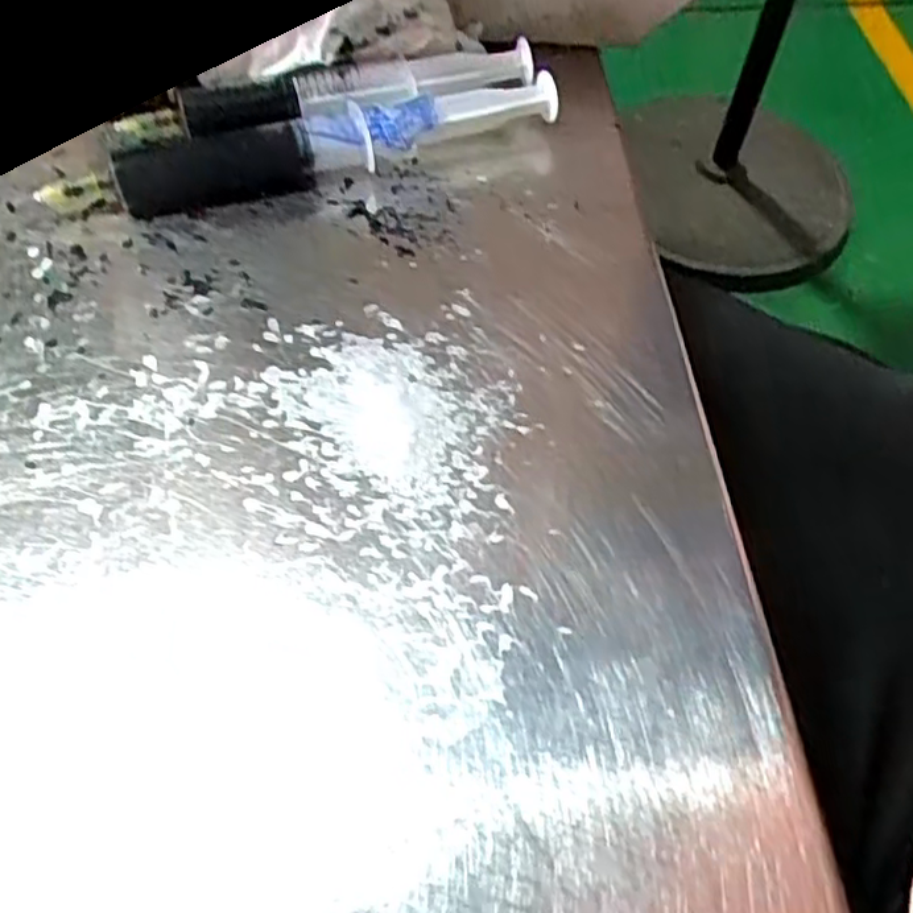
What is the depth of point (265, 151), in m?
0.28
